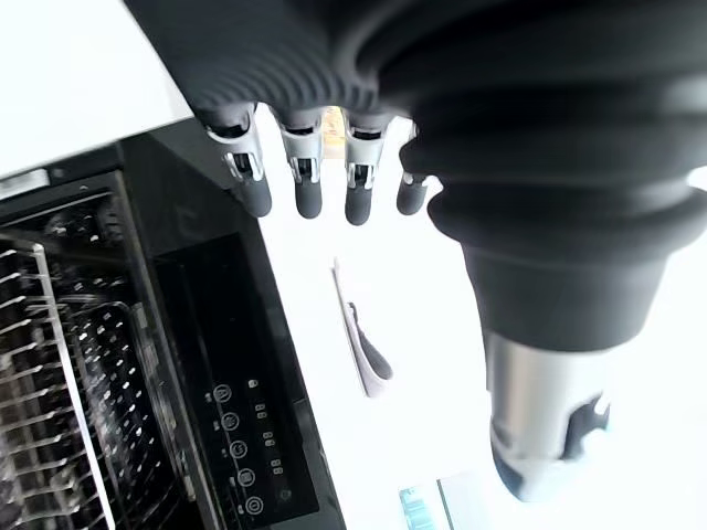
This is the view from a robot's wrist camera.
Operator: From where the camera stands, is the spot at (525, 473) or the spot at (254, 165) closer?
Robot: spot at (525, 473)
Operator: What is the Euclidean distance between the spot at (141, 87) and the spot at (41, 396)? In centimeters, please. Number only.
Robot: 29.3
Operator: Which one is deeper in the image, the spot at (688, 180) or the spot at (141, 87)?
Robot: spot at (141, 87)
